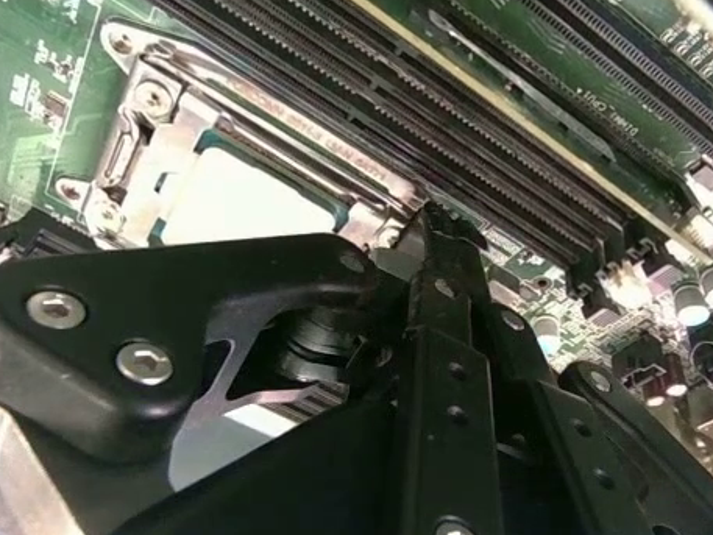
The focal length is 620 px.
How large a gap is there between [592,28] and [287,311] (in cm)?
7.7

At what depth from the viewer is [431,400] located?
81mm

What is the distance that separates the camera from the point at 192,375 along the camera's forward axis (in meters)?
0.074

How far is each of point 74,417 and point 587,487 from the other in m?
0.061

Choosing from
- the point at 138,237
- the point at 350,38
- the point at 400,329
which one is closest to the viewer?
the point at 400,329

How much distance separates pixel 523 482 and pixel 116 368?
0.055 meters

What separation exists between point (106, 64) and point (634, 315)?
0.158 m

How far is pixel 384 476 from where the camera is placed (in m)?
0.075

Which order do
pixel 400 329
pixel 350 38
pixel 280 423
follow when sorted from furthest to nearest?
pixel 280 423
pixel 350 38
pixel 400 329

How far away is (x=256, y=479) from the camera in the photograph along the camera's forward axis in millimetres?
68

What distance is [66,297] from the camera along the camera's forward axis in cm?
7.5

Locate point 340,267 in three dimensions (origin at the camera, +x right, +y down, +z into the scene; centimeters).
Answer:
(-0.3, 0.0, 11.2)

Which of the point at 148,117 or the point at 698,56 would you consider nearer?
the point at 698,56

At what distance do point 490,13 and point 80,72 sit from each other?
10.1cm

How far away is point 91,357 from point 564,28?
10.0 cm

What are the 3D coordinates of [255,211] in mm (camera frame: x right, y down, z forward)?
(-27, -15, 167)

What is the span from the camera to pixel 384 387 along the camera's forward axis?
9.4 cm

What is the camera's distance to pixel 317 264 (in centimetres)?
10.8

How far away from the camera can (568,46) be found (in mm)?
129

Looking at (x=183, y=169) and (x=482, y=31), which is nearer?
(x=482, y=31)

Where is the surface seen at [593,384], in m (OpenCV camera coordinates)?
(0.044, 0.022, 0.112)

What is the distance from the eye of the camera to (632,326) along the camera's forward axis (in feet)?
0.591

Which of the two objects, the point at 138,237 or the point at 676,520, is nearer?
the point at 676,520
